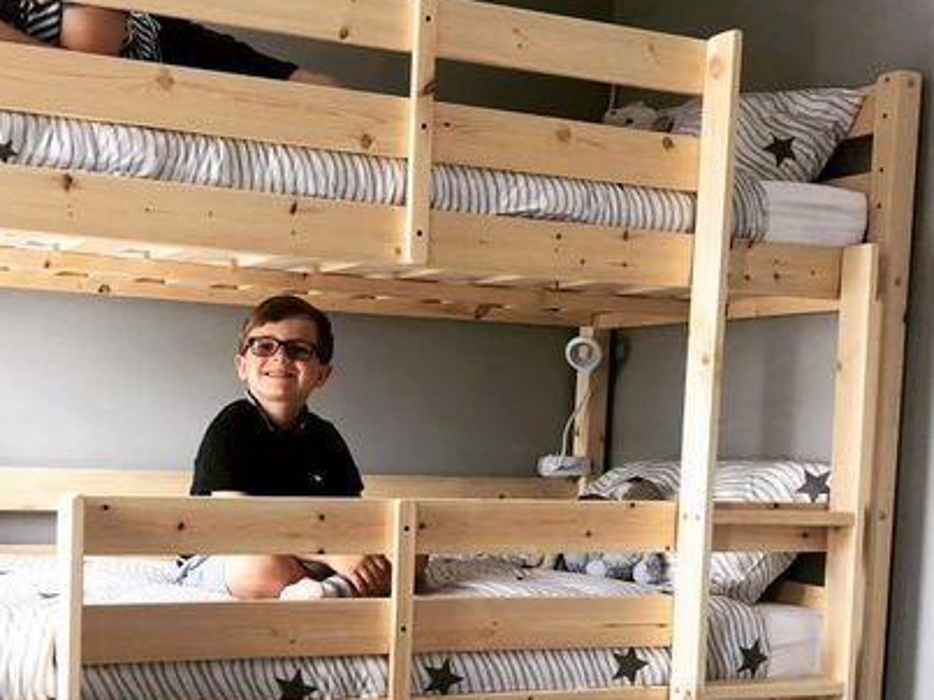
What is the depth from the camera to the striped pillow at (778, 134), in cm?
265.8
